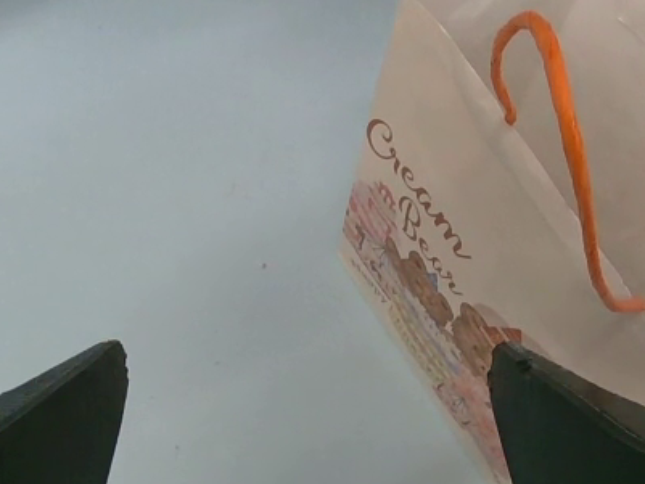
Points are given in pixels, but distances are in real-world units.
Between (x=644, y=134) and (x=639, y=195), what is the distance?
0.038 meters

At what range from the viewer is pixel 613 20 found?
30.0cm

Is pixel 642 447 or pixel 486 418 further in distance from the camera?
pixel 486 418

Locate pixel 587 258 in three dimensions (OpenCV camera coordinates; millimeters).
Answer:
(80, 5, 191)

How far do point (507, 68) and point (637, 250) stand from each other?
0.130 meters

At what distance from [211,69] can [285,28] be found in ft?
0.246

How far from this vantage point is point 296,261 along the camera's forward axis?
47.7 cm

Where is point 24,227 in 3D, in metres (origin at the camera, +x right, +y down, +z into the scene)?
(-0.228, -0.011, 0.476)

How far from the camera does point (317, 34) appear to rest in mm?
551

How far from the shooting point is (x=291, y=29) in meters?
0.551

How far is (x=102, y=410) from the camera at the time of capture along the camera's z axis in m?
0.130

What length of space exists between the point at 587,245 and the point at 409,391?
28.9 centimetres

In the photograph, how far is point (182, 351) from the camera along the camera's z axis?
1.471 feet

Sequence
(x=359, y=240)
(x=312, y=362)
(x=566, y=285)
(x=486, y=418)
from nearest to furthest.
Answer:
(x=566, y=285)
(x=486, y=418)
(x=359, y=240)
(x=312, y=362)

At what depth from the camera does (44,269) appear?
1.527 feet

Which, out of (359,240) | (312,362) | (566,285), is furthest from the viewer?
(312,362)

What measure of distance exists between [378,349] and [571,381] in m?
0.345

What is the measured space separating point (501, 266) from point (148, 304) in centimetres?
28.8

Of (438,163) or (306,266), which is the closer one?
(438,163)

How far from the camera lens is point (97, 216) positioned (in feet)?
1.582

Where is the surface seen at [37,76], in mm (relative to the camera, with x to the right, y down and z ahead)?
(-236, -137, 523)

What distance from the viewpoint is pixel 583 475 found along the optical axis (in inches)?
3.87

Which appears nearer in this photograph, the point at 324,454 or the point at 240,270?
the point at 324,454
